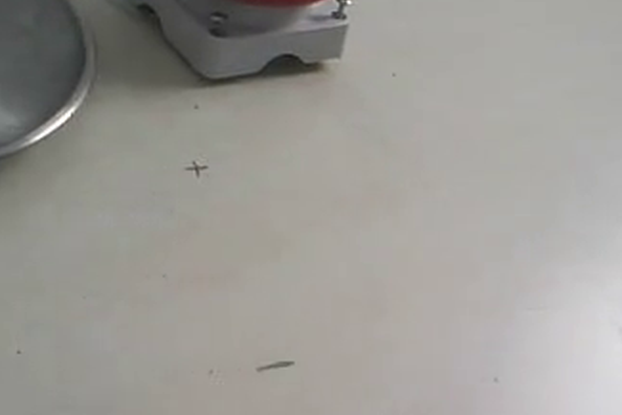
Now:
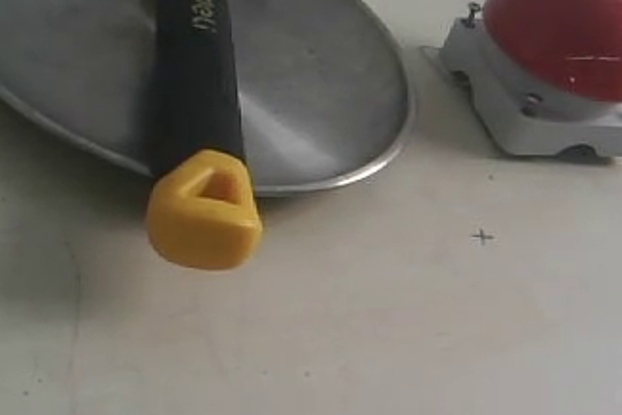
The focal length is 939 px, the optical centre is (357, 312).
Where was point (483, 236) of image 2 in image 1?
[197, 167]
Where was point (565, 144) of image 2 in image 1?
[267, 57]
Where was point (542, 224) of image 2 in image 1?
[257, 142]
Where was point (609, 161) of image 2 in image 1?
[318, 66]
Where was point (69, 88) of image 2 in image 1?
out of view
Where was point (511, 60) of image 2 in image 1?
out of view
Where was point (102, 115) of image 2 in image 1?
out of view
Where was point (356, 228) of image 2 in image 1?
[53, 189]
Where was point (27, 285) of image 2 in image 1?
out of view
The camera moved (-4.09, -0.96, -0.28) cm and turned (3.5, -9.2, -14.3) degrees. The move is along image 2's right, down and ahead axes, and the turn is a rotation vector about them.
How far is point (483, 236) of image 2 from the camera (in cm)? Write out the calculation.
In image 1: (197, 167)
Lens distortion: small
Without the rotation = (197, 167) rotated by (-3.5, 9.2, 14.3) degrees = (381, 210)
Disparity in x = 381 − 483 = -102 px
Pixels from centre = 381 − 357 = 24 px
Depth = (focal length × move right − pixels from centre × move ahead) / disparity = (939 × (-4.09) − 24 × (-0.28)) / (-102) = (-3840.51 − (-6.72)) / (-102) = -3833.79 / (-102) = 37.6 cm
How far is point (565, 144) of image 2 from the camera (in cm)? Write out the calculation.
In image 1: (267, 57)
Lens distortion: small
Without the rotation = (267, 57) rotated by (-3.5, 9.2, 14.3) degrees = (475, 121)
Disparity in x = 475 − 565 = -90 px
Pixels from centre = 475 − 357 = 118 px
Depth = (focal length × move right − pixels from centre × move ahead) / disparity = (939 × (-4.09) − 118 × (-0.28)) / (-90) = (-3840.51 − (-33.04)) / (-90) = -3807.47 / (-90) = 42.3 cm
